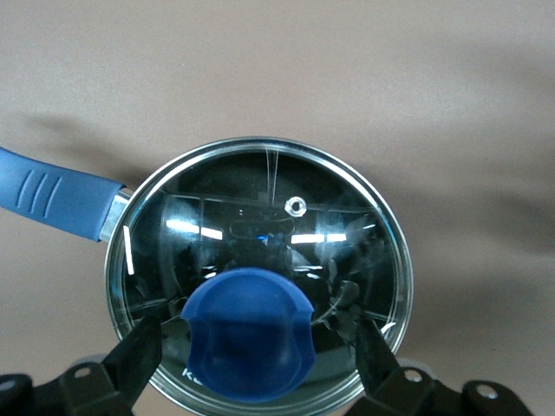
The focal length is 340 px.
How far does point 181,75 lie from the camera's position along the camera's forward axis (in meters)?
0.252

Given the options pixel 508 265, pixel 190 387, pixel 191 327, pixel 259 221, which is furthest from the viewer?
pixel 508 265

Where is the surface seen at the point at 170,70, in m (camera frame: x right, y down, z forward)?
(-0.083, -0.106, 0.251)

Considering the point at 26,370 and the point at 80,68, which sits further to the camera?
the point at 26,370

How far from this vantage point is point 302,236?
0.598 feet

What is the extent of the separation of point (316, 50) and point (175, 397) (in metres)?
0.253

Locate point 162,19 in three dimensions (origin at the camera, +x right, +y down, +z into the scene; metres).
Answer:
(-0.087, -0.142, 0.246)

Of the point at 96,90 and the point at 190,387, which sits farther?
the point at 96,90

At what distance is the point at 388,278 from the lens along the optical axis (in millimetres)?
187

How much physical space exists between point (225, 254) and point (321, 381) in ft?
0.316

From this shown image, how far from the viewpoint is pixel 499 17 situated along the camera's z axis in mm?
244

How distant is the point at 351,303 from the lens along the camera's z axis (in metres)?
0.189

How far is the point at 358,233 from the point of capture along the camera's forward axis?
18.4cm

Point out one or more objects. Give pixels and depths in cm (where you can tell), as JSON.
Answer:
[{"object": "blue knob", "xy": [247, 334], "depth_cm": 14.6}, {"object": "glass lid", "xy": [259, 259]}]

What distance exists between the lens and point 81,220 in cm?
18.7

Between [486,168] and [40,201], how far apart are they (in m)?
0.302

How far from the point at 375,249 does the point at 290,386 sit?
0.271 feet

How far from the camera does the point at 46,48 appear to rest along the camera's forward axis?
0.819 feet
